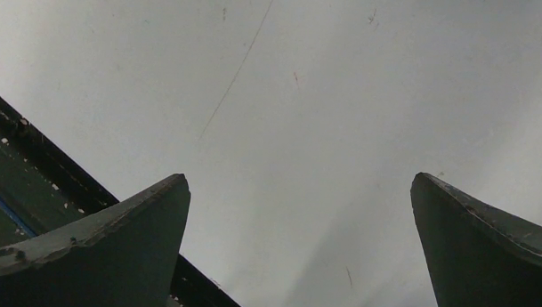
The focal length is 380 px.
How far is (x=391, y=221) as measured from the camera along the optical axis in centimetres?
24.5

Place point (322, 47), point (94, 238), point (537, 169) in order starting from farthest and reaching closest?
point (322, 47) > point (537, 169) > point (94, 238)

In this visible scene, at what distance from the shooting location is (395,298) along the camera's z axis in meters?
0.252

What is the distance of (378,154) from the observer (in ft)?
0.792

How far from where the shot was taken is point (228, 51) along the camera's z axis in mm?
275

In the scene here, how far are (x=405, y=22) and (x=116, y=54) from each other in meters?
0.228

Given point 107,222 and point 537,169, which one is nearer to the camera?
point 107,222

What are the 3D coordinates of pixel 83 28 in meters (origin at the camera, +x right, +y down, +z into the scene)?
(-0.158, -0.105, 0.330)

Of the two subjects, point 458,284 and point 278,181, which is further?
point 278,181

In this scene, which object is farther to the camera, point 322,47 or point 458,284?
point 322,47

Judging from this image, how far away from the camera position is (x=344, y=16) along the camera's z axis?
237 millimetres

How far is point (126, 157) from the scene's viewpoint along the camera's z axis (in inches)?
13.02

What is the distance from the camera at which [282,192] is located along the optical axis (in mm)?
275

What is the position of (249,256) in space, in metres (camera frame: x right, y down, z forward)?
(-0.015, 0.078, 0.295)

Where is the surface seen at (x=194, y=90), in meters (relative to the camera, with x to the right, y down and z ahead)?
(-0.057, -0.048, 0.292)

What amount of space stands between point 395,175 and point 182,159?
0.163 metres

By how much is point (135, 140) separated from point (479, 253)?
0.286m

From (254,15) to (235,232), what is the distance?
0.160 m

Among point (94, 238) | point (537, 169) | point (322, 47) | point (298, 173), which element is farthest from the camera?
point (298, 173)

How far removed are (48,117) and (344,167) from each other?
0.912ft

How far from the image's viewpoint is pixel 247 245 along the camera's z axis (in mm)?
294

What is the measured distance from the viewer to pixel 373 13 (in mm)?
229
